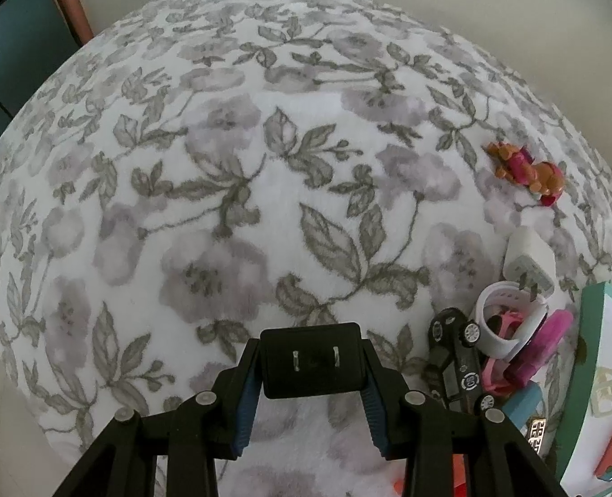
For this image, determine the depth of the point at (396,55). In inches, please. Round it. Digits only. 10
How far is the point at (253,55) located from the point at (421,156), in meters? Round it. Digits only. 0.20
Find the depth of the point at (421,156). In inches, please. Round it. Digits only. 8
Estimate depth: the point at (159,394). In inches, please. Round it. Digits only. 5
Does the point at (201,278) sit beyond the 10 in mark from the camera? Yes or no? no
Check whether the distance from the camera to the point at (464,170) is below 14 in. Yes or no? yes
